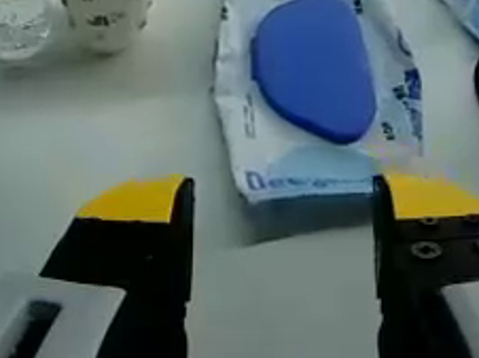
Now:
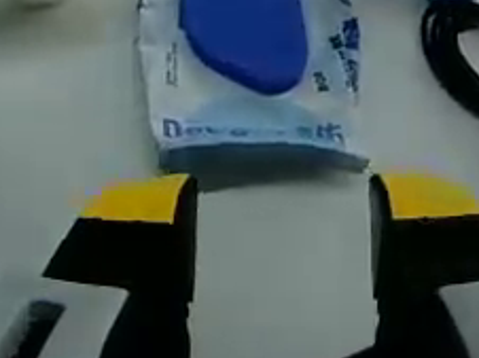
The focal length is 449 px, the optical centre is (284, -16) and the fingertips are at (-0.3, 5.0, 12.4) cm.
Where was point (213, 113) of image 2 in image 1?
[291, 165]
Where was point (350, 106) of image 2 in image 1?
[416, 155]
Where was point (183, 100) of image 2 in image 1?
[262, 152]
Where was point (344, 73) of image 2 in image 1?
[409, 122]
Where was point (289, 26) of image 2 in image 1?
[356, 77]
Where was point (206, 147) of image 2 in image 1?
[288, 199]
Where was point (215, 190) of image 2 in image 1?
[289, 236]
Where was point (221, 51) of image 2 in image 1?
[294, 103]
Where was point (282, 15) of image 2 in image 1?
[350, 67]
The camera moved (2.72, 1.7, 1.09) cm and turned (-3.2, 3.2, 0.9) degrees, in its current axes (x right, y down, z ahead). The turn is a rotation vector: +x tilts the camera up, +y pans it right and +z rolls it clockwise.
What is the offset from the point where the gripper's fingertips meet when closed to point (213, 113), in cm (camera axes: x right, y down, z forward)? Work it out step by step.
Same point in image 1: (291, 165)
Lens distortion: noticeable, but triangulation still works here
With the camera's turn undone = (291, 165) rotated by (3.2, -3.2, -0.9) degrees = (269, 137)
Disparity in x = 269 − 213 = 56 px
Pixels from centre = 269 − 284 = -15 px
Depth = (focal length × move right − pixels from centre × move ahead) ÷ disparity = (449 × 2.72 − (-15) × 1.09) ÷ 56 = (1221.28 − (-16.35)) ÷ 56 = 1237.63 ÷ 56 = 22.1 cm
Right of the camera ≈ -3.6 cm
Down from the camera ≈ 6.6 cm
From the fingertips = (right, down, depth) − fingertips = (-3.6, 6.6, 22.1) − (-0.3, 5.0, 12.4) = (-3.3, 1.6, 9.7) cm
Between the fingers? no
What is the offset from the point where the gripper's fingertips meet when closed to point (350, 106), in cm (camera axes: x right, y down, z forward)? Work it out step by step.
Same point in image 1: (416, 155)
Lens distortion: too large to triangulate
Depth ≈ 23.3 cm
Right of the camera ≈ 3.6 cm
Down from the camera ≈ 6.6 cm
From the fingertips = (right, down, depth) − fingertips = (3.6, 6.6, 23.3) − (-0.3, 5.0, 12.4) = (3.9, 1.6, 10.9) cm
Between the fingers? no
